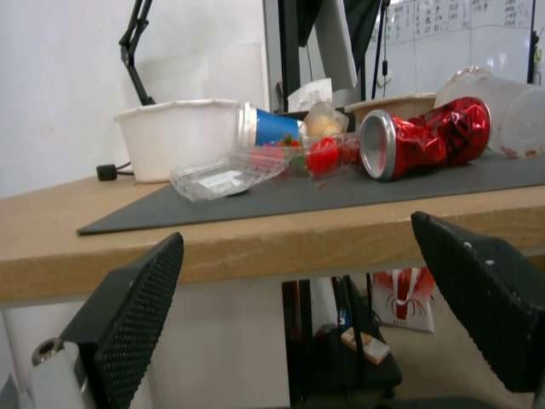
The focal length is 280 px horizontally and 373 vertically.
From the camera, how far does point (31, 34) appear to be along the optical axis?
78.1cm

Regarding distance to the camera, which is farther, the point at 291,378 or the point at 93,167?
the point at 291,378

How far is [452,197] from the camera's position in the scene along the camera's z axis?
0.203 metres

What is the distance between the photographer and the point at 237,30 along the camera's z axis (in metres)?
0.779

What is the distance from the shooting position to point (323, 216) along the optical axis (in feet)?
0.650

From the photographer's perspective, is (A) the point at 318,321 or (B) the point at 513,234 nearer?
(B) the point at 513,234

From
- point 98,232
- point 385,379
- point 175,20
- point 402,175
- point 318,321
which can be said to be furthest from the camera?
point 318,321

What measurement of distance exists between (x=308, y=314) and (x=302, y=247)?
94.6 centimetres

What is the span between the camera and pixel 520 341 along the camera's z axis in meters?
0.069

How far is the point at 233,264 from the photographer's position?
0.185 m

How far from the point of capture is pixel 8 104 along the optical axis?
811 millimetres

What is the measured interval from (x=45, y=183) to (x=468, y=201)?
1079mm

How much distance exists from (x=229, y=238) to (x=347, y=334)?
1.195 meters

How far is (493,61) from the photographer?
2.455m

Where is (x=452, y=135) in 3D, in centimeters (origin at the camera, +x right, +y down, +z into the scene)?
(18.3, -5.8, 28.0)

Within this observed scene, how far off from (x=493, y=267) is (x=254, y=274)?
133 millimetres

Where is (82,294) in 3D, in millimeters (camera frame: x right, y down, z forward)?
(-133, 44, 191)

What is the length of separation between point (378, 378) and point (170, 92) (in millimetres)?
1041

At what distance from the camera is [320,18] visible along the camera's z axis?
1.398 m

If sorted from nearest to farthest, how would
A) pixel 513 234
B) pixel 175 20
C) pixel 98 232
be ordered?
pixel 513 234 → pixel 98 232 → pixel 175 20

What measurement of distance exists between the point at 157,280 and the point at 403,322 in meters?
1.528

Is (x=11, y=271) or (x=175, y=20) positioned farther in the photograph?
(x=175, y=20)

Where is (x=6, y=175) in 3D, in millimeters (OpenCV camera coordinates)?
(-831, -83, 849)
